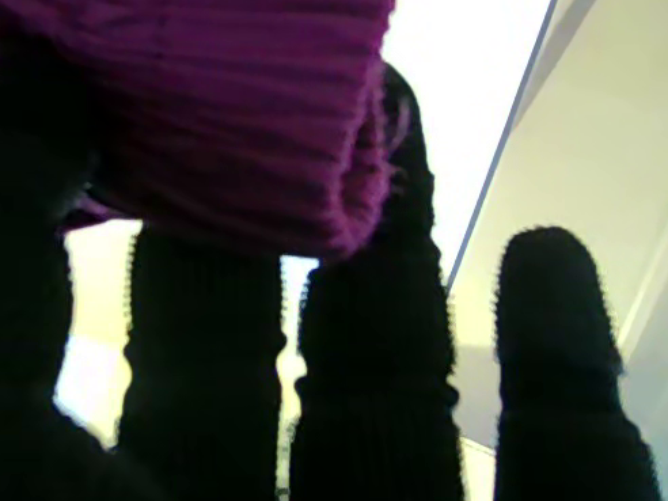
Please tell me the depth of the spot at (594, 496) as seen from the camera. 120 mm or so.
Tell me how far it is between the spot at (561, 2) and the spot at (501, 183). About 108 mm apart.
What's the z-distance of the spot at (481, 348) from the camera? Looks like 500 mm.
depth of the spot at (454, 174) Depth: 477 mm.
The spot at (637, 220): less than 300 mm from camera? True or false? False.
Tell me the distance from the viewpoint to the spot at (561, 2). Depth: 453 mm.
